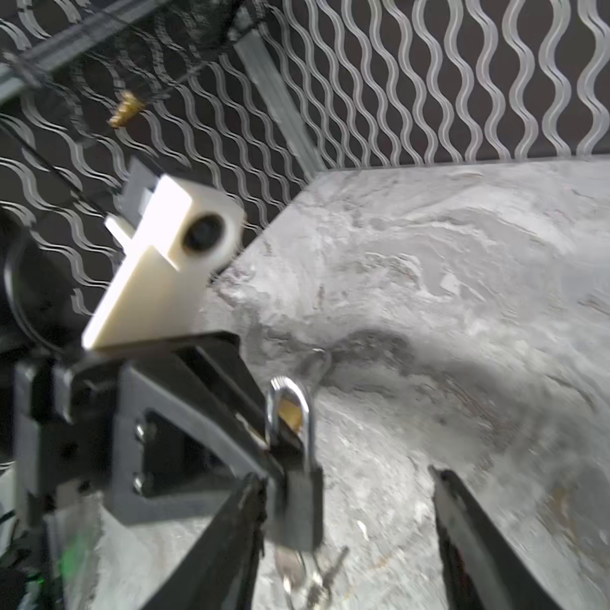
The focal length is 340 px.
the key at (293, 568) offset left or right of the jaws	Left 42 millimeters
fingers to the key at (293, 568) forward along the gripper's axis	91 millimeters
the key at (293, 568) offset above or below gripper aim (wrist camera)	Down 218 millimeters
